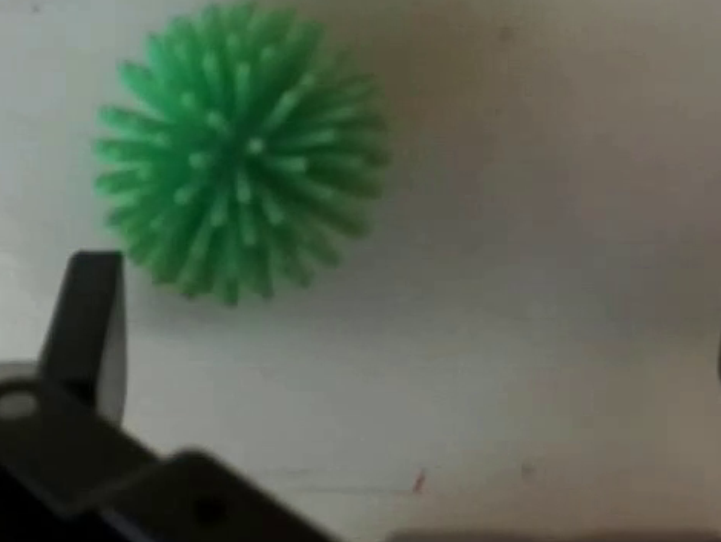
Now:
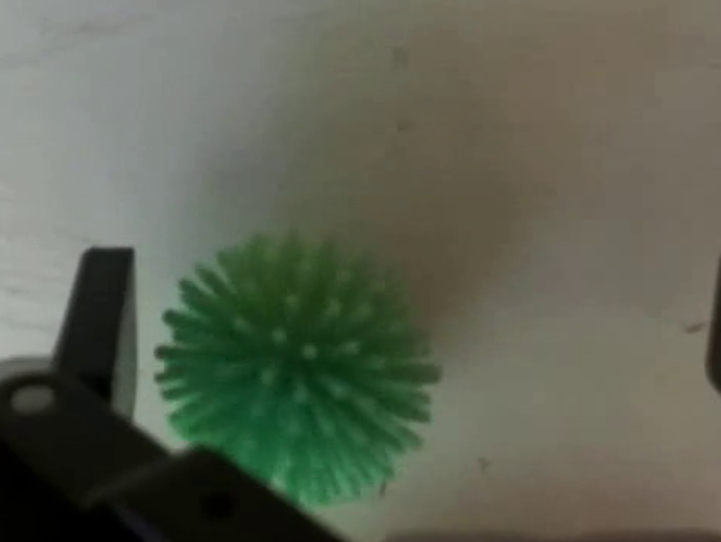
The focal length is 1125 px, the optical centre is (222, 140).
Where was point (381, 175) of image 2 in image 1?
[466, 156]
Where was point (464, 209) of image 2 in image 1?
[546, 202]
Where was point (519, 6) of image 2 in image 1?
out of view
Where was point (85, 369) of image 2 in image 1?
on the gripper
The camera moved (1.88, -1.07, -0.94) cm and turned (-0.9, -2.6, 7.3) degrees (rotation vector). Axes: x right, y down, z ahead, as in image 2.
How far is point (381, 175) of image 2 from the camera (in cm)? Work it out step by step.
Same point in image 1: (466, 156)
Lens distortion: small
Without the rotation = (466, 156) rotated by (0.9, 2.6, -7.3) degrees = (519, 104)
Shift in x = 519 - 381 = 138 px
Pixels from centre = 519 - 222 = 297 px
Depth = (focal length × move right - pixels from centre × move ahead) / shift = (1125 × 1.88 - 297 × (-0.94)) / 138 = (2115 - (-279.18)) / 138 = 2394.18 / 138 = 17.3 cm
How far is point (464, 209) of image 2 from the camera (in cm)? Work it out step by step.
Same point in image 1: (546, 202)
Lens distortion: small
Without the rotation = (546, 202) rotated by (0.9, 2.6, -7.3) degrees = (606, 140)
Shift in x = 606 - 464 = 142 px
Pixels from centre = 606 - 222 = 384 px
Depth = (focal length × move right - pixels from centre × move ahead) / shift = (1125 × 1.88 - 384 × (-0.94)) / 142 = (2115 - (-360.96)) / 142 = 2475.96 / 142 = 17.4 cm
